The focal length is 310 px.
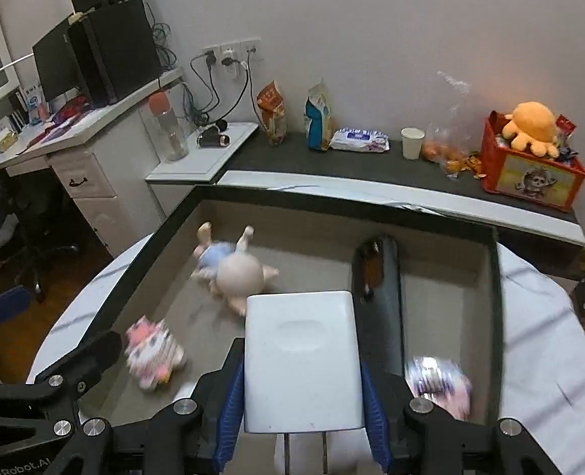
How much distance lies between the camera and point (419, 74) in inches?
33.07

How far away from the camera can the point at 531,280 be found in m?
0.228

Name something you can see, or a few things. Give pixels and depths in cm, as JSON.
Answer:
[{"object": "white plug adapter", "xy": [301, 360], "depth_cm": 9.7}, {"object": "pig doll", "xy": [232, 276], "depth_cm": 23.6}, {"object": "box", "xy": [497, 323], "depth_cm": 16.1}]

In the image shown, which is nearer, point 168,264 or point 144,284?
point 144,284

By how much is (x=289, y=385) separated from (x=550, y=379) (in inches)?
8.74

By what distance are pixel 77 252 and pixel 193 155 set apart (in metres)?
1.003

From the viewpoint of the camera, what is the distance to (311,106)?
909mm

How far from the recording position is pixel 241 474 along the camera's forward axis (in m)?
0.158

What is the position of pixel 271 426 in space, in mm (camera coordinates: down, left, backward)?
(59, 7, -85)

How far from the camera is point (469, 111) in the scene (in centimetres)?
85.0

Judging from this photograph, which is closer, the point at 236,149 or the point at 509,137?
the point at 509,137

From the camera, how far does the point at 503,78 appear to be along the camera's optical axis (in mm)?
720

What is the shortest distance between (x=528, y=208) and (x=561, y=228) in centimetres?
12.7

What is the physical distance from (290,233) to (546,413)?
0.271m

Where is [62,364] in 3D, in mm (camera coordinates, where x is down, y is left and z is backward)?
(49, 97, -96)

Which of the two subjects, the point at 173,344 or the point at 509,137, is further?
the point at 509,137

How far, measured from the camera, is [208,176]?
0.956m

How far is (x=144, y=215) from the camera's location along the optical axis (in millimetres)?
1068
